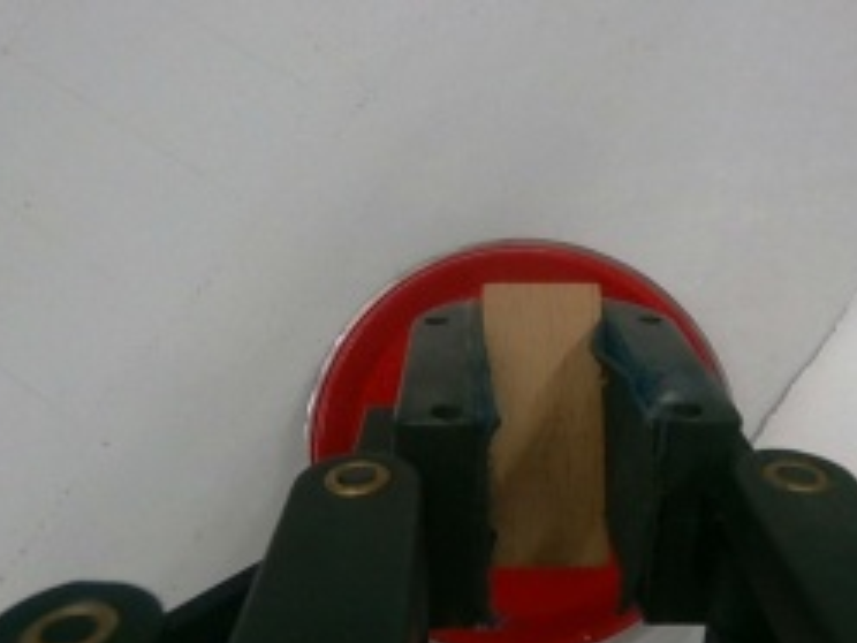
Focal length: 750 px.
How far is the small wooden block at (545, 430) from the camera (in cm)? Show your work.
True size ≈ 3.8 cm
Edges: (540, 286), (551, 569)
Apparent size = √((551 − 540)² + (569 − 286)²) = 283 px
Depth = focal length × true size / apparent size = 750 × 3.8 / 283 = 10.1 cm
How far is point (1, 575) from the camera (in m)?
0.150
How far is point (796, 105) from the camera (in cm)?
16.0
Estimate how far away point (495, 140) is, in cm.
16.2
